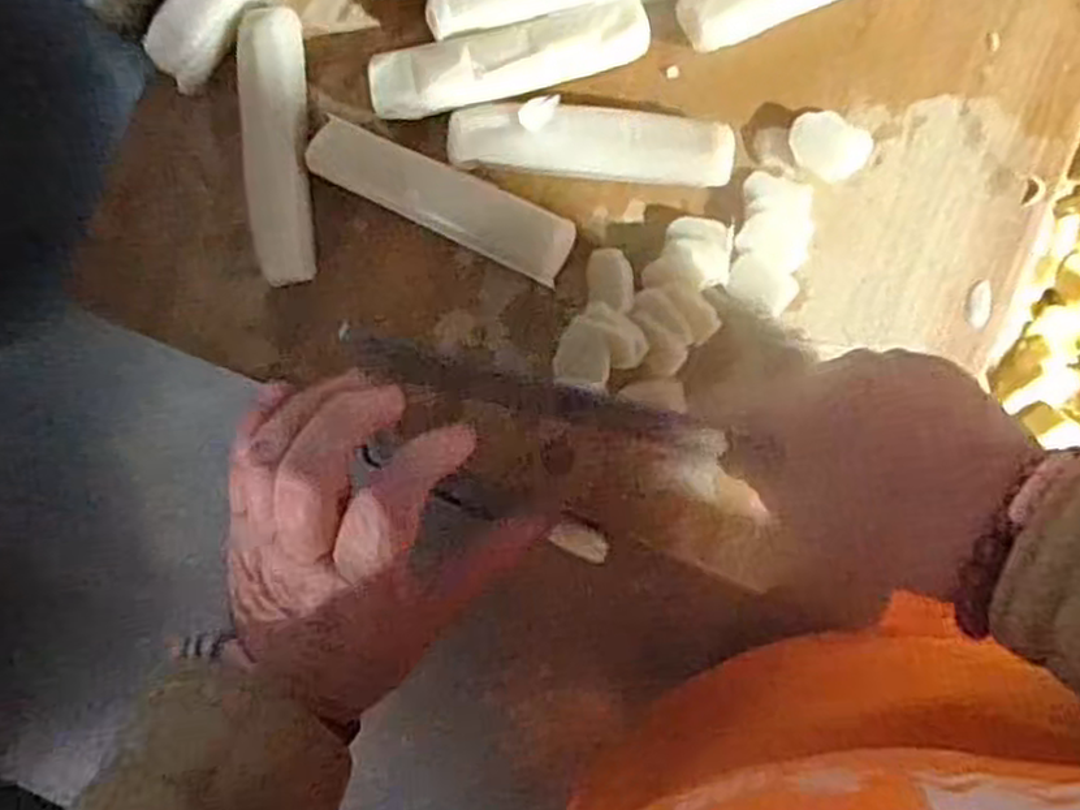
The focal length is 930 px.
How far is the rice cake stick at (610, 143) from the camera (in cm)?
43.2
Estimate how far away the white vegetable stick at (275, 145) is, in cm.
45.1
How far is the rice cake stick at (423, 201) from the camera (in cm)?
44.2
